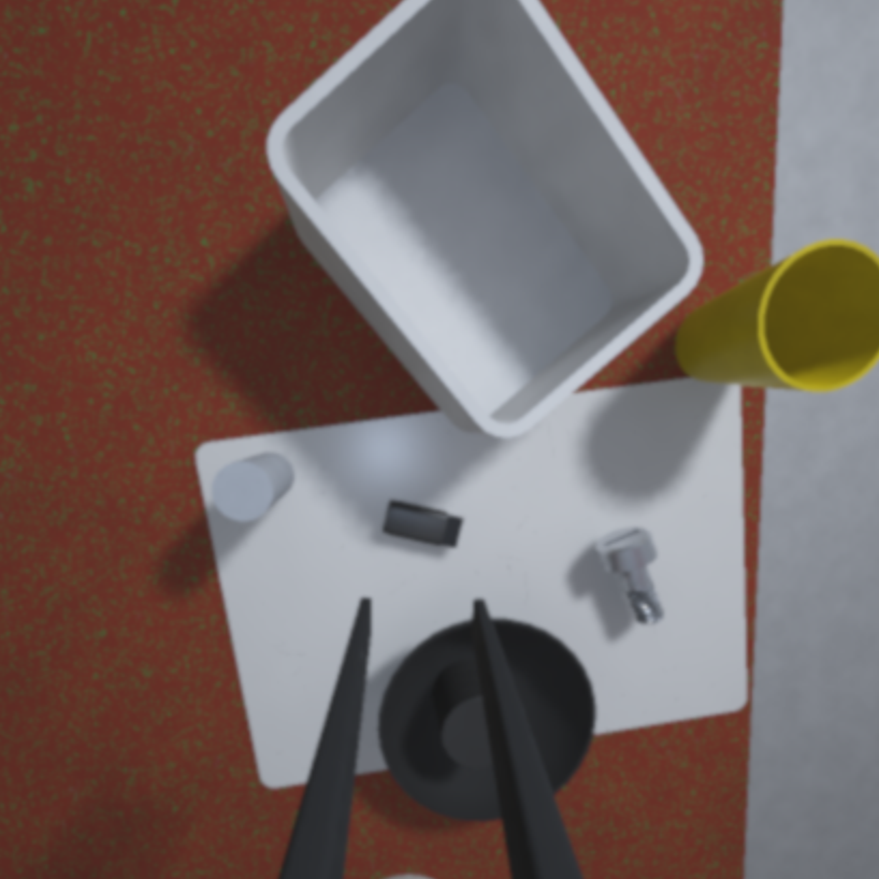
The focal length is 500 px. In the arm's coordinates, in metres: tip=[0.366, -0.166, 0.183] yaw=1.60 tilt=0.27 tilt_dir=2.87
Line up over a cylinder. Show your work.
Cylinder: pixel (252, 484)
Where the gripper would land: (394, 510)
Offset right in the picture ≈ -0.080 m
Offset up in the picture ≈ 0.025 m
Picture right, in the arm's axes = (cos(yaw), sin(yaw)) = (cos(1.60), sin(1.60)) = (-0.029, 1.000)
Picture up, in the arm's axes = (-sin(yaw), cos(yaw)) = (-1.000, -0.029)
Move = offset right × picture right + offset up × picture up = -0.080 × (-0.029, 1.000) + 0.025 × (-1.000, -0.029) = (-0.023, -0.081) m
Goal = tip + move = (0.366, -0.166) + (-0.023, -0.081) = (0.343, -0.247) m
Length of the move = √((-0.023)² + (-0.081)²) = 0.084 m
Lined up already (within 0.02 m)? 0.084 ≥ 0.02, so no
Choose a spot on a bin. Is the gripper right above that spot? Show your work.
Bin: pixel (482, 205)
Where the gripper would land: (394, 510)
Offset right in the picture ≈ 0.056 m
Offset up in the picture ≈ 0.198 m
Picture right, in the arm's axes = (cos(yaw), sin(yaw)) = (cos(1.60), sin(1.60)) = (-0.029, 1.000)
Picture up, in the arm's axes = (-sin(yaw), cos(yaw)) = (-1.000, -0.029)
Move = offset right × picture right + offset up × picture up = 0.056 × (-0.029, 1.000) + 0.198 × (-1.000, -0.029) = (-0.200, 0.050) m
Goal = tip + move = (0.366, -0.166) + (-0.200, 0.050) = (0.166, -0.116) m
Length of the move = √((-0.200)² + 0.050²) = 0.206 m
Lined up (within 0.02 m)? 0.206 ≥ 0.02, so no
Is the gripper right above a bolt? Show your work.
Bolt: pixel (632, 562)
Where the gripper would land: (394, 510)
Offset right in the picture ≈ 0.158 m
Offset up in the picture ≈ -0.032 m
Picture right, in the arm's axes = (cos(yaw), sin(yaw)) = (cos(1.60), sin(1.60)) = (-0.029, 1.000)
Picture up, in the arm's axes = (-sin(yaw), cos(yaw)) = (-1.000, -0.029)
Move = offset right × picture right + offset up × picture up = 0.158 × (-0.029, 1.000) + (-0.032) × (-1.000, -0.029) = (0.027, 0.159) m
Goal = tip + move = (0.366, -0.166) + (0.027, 0.159) = (0.393, -0.007) m
Length of the move = √(0.027² + 0.159²) = 0.161 m
Lined up (within 0.02 m)? 0.161 ≥ 0.02, so no
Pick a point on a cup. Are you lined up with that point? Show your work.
Cup: pixel (804, 323)
Where the gripper would land: (394, 510)
Offset right in the picture ≈ 0.252 m
Offset up in the picture ≈ 0.122 m
Picture right, in the arm's axes = (cos(yaw), sin(yaw)) = (cos(1.60), sin(1.60)) = (-0.029, 1.000)
Picture up, in the arm's axes = (-sin(yaw), cos(yaw)) = (-1.000, -0.029)
Move = offset right × picture right + offset up × picture up = 0.252 × (-0.029, 1.000) + 0.122 × (-1.000, -0.029) = (-0.129, 0.248) m
Goal = tip + move = (0.366, -0.166) + (-0.129, 0.248) = (0.237, 0.082) m
Length of the move = √((-0.129)² + 0.248²) = 0.280 m
Lined up (within 0.02 m)? 0.280 ≥ 0.02, so no
